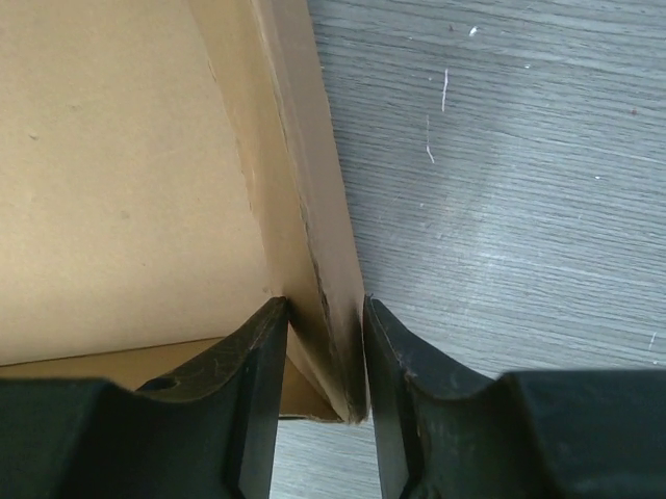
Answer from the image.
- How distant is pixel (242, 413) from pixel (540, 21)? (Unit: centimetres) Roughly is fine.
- About 18 cm
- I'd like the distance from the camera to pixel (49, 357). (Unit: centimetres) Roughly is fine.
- About 21 cm
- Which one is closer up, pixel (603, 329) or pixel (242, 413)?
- Pixel (242, 413)
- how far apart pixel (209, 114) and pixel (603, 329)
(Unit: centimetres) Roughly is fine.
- About 20 cm
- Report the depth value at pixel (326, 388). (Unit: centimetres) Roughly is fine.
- About 14 cm
